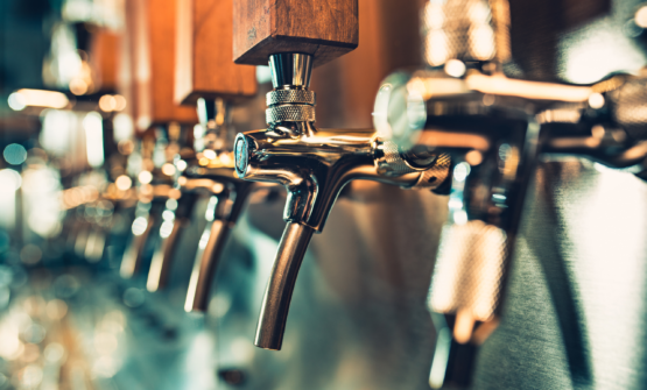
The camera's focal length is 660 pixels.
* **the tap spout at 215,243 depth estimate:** 44.3 cm
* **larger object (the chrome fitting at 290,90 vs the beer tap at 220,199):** The beer tap
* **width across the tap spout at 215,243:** 1.7 cm
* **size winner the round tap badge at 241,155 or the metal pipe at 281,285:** The metal pipe
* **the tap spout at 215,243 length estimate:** 9.4 cm
